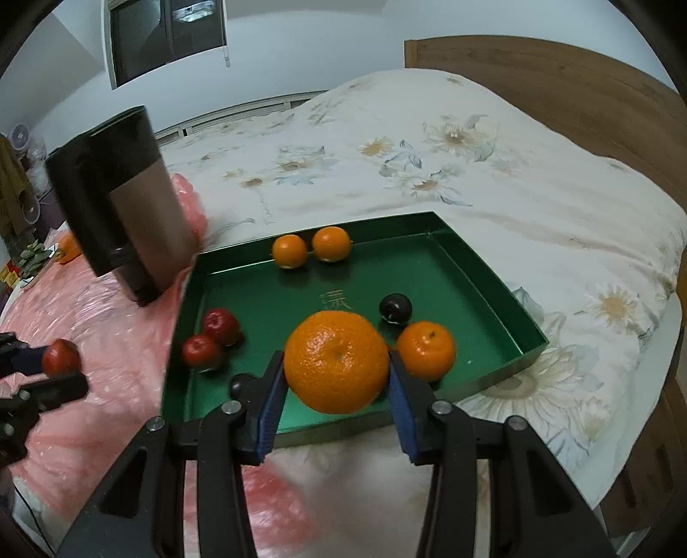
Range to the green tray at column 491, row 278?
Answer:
That's 22.5 centimetres.
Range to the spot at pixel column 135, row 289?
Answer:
That's 27.3 centimetres.
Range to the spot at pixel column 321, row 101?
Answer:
That's 88.5 centimetres.
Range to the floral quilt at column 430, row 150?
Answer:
That's 48.4 centimetres.
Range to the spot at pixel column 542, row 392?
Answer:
That's 14.7 centimetres.
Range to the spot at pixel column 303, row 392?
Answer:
That's 9.7 centimetres.
